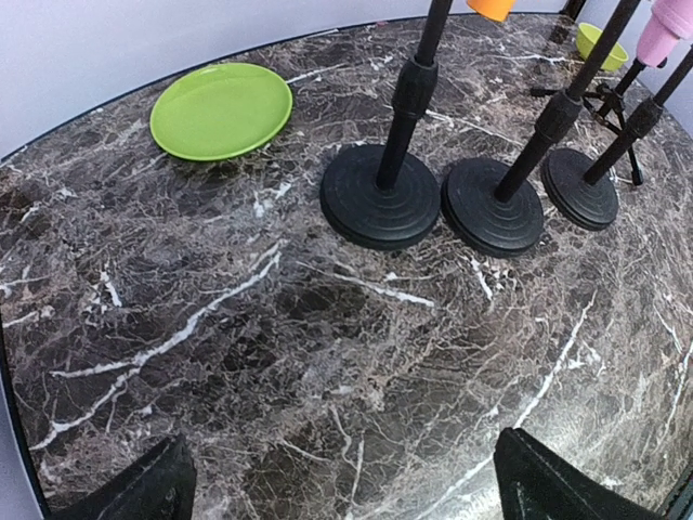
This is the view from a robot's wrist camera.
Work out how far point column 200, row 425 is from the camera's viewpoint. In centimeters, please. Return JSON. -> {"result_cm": 24.0}
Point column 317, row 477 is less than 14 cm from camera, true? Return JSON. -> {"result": false}
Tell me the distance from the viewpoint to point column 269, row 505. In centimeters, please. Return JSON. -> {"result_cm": 22.1}
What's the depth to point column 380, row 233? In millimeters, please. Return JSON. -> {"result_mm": 301}
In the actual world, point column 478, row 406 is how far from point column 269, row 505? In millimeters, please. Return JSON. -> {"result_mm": 173}
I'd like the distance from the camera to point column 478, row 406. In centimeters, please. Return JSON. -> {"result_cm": 26.2}
